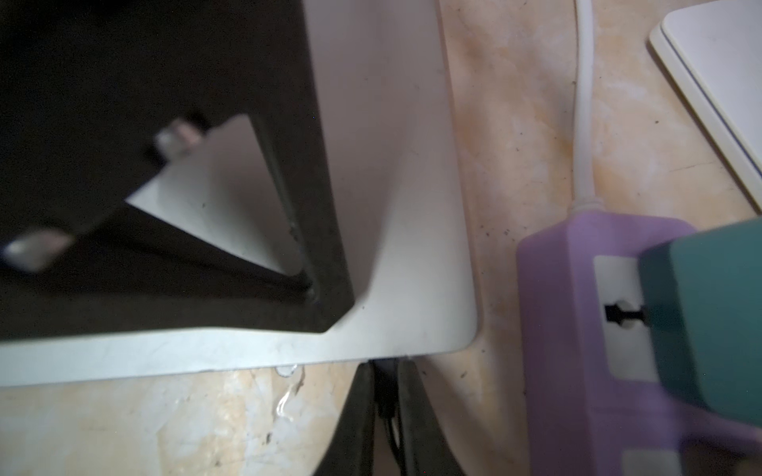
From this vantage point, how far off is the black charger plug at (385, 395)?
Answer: About 9.3 centimetres
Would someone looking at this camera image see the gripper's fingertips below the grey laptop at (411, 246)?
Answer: Yes
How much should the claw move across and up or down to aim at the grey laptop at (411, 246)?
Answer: Right 1.0 centimetres and up 3.9 centimetres
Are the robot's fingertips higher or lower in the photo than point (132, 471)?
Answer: Higher
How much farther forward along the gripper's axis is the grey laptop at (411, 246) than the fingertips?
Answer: About 2.6 centimetres
